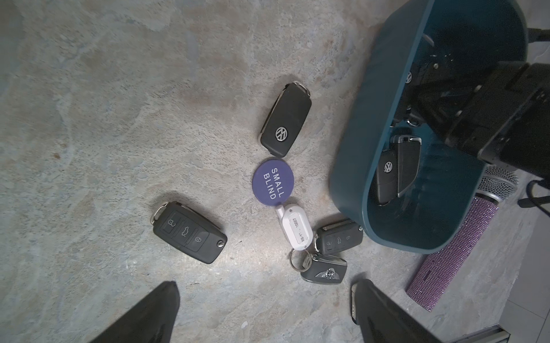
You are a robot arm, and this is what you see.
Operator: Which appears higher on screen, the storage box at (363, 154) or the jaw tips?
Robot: the storage box at (363, 154)
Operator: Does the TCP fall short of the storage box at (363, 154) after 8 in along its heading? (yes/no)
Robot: no
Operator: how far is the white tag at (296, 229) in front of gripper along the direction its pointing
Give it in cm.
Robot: roughly 10.4 cm
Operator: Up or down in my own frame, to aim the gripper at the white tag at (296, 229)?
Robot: down
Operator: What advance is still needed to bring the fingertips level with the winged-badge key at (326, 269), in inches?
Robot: roughly 3.9 in
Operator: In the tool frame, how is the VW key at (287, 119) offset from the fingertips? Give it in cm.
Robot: right 1.9 cm; up 5.4 cm; forward 12.4 cm
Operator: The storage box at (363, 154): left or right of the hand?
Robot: right
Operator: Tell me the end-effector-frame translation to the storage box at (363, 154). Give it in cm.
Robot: right 9.0 cm; up 2.5 cm; forward 11.0 cm
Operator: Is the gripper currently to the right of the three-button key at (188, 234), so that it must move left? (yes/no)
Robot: yes
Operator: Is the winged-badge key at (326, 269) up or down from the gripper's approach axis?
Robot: down
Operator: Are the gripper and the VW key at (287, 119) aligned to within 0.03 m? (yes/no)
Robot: no
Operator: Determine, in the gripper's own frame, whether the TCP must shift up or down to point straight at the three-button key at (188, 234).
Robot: down
